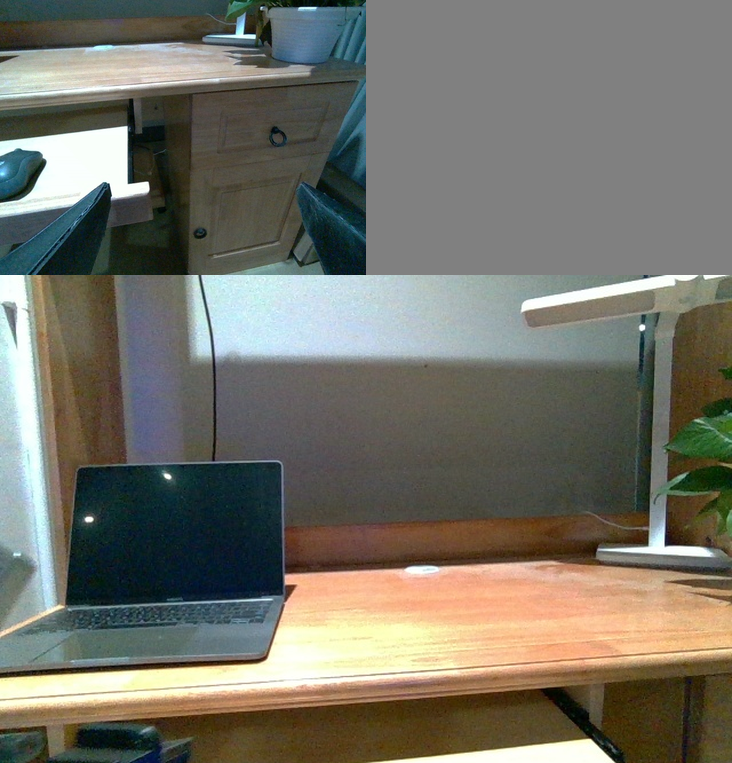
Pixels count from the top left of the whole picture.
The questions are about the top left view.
1. Given the gripper's current pointing direction, how far ahead of the fingertips is the mouse at x=17, y=168?
Options: 4 inches | 3 inches | 8 inches | 5 inches
5 inches
2. My fingers vs the mouse at x=17, y=168: how far apart, left to right?
Options: 8 inches to the right | 8 inches to the left
8 inches to the left
